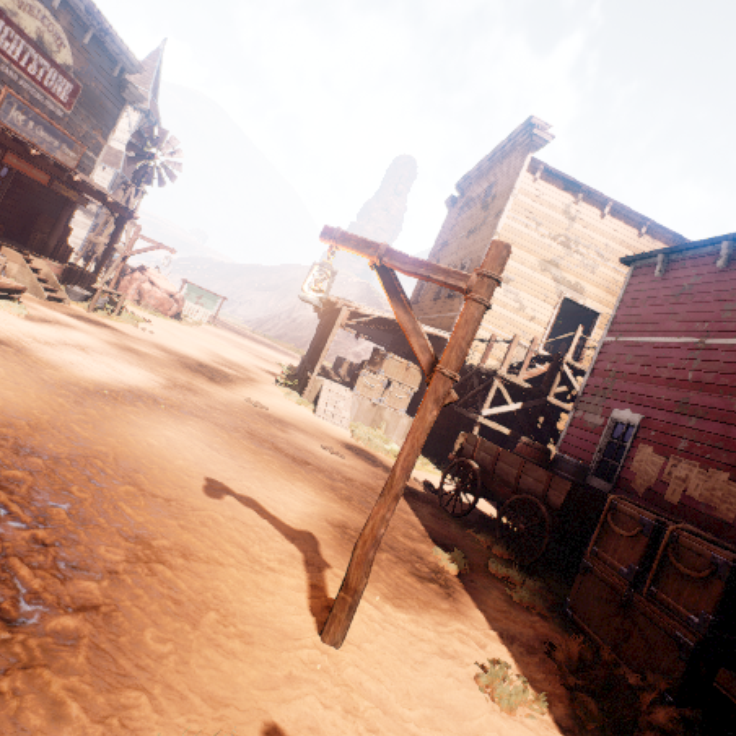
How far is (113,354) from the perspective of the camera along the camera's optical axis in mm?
11607

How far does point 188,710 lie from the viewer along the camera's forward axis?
2.93 meters

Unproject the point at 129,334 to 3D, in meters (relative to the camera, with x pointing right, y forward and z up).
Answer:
(-7.14, 15.65, 1.06)

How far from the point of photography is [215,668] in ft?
11.0

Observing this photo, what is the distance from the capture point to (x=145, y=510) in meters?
4.99

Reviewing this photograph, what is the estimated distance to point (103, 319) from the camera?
16.1 meters

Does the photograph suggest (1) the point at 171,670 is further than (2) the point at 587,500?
No

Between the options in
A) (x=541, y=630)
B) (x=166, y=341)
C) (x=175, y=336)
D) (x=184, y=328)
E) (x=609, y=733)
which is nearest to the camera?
(x=609, y=733)

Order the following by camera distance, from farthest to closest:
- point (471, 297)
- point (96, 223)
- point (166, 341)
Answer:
point (96, 223) → point (166, 341) → point (471, 297)

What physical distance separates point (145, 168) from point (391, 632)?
25330mm

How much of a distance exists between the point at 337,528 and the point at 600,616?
346 centimetres

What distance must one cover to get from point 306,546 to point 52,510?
2539 millimetres

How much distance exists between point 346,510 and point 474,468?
355 centimetres

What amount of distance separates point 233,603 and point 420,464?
446 inches

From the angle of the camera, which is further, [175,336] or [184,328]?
[184,328]

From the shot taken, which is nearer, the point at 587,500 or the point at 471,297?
the point at 471,297

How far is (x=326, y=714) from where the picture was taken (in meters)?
3.36

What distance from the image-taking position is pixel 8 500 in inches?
162

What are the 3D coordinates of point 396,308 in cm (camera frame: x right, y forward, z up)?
(25, 445, 53)

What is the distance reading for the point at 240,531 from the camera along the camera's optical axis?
17.8 feet

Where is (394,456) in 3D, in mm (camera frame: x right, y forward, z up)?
(759, 14817, -2430)

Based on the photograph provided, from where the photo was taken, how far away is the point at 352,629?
451 centimetres

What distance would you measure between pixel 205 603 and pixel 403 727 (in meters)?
1.59
